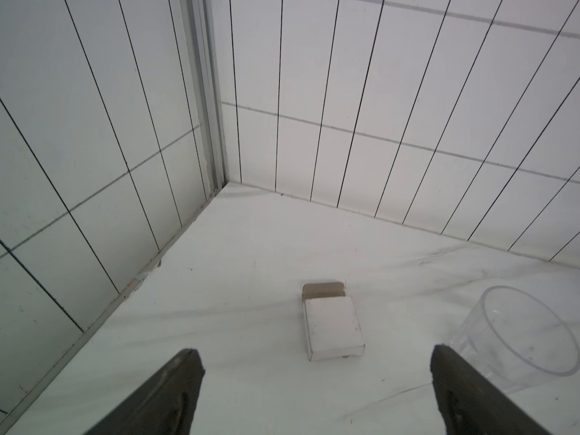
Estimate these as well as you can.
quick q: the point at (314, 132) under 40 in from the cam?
Yes
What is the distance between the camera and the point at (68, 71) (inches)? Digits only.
9.9
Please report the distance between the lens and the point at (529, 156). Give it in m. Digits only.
0.350
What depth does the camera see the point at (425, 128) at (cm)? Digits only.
37.7
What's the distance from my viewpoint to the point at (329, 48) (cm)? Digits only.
35.7
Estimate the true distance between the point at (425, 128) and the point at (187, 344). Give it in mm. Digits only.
431
